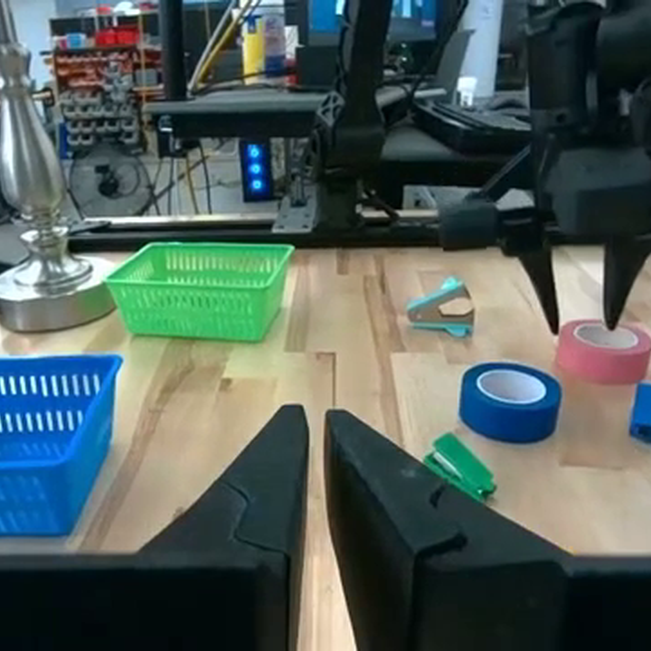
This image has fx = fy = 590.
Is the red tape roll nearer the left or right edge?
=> right
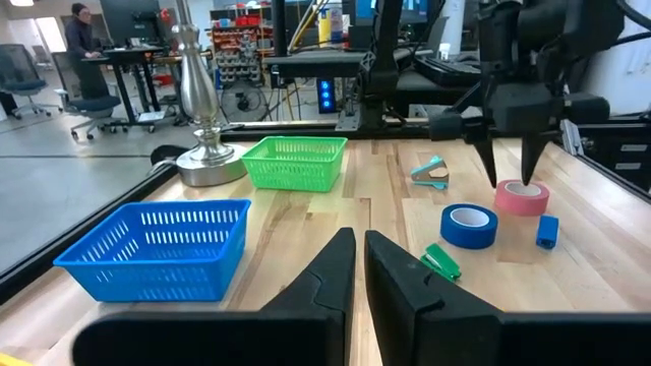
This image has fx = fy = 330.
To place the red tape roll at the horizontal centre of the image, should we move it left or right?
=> left
